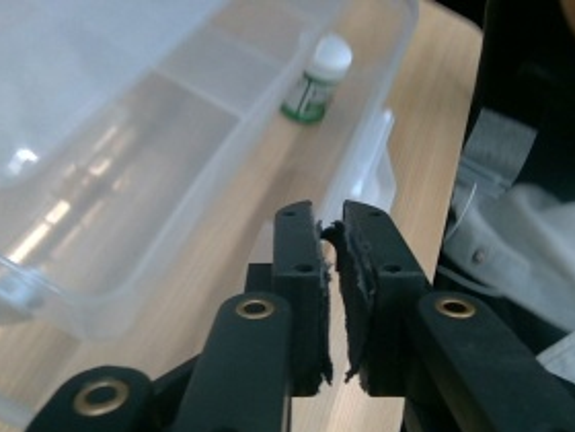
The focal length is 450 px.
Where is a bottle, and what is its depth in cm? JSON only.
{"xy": [309, 97], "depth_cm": 32.6}
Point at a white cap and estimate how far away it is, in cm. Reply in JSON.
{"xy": [333, 54], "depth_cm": 30.6}
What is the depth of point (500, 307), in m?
0.291
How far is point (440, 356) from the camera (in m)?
0.067
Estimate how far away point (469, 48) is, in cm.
48.3
